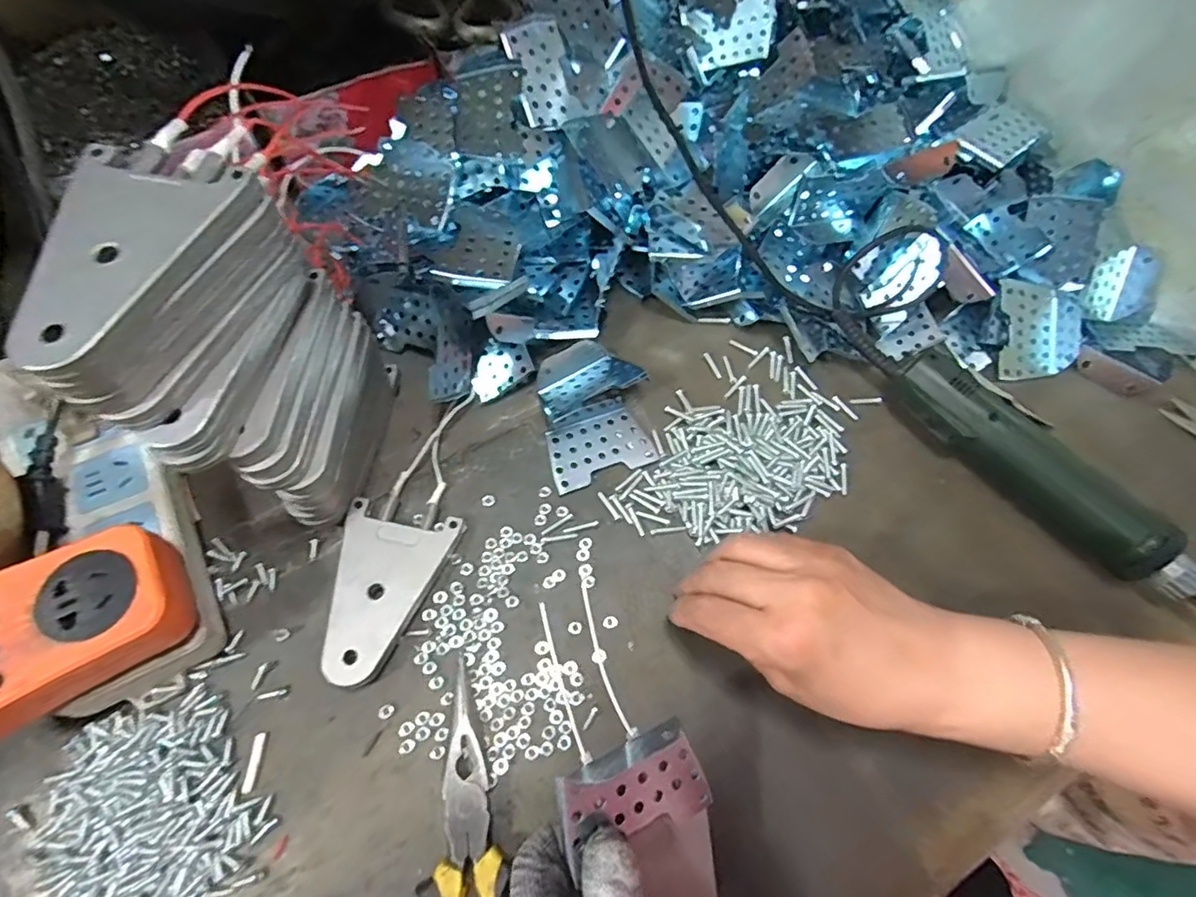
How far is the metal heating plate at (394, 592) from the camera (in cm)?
33.1
